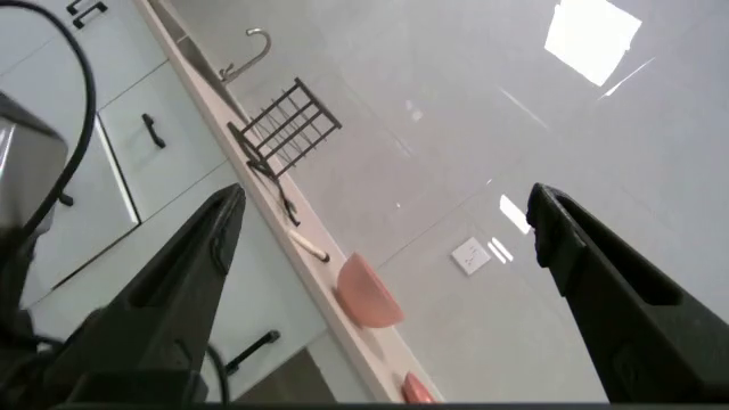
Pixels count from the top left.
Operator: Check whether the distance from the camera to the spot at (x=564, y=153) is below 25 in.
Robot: no
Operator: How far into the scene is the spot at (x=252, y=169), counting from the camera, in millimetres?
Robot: about 733 mm
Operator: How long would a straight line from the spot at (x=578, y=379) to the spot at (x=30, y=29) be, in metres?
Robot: about 1.886 m
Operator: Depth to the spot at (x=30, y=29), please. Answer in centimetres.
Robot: about 116.1 cm
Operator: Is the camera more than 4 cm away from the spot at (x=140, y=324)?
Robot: yes
